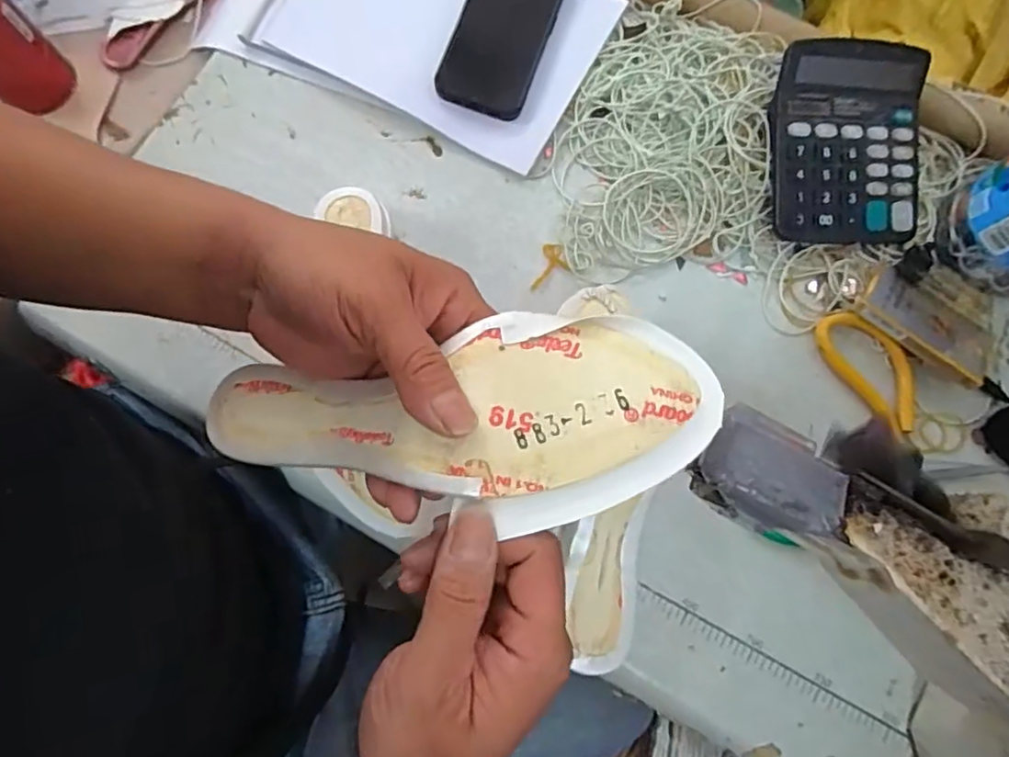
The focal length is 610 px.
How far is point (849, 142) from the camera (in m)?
0.458
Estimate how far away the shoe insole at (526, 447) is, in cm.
28.2
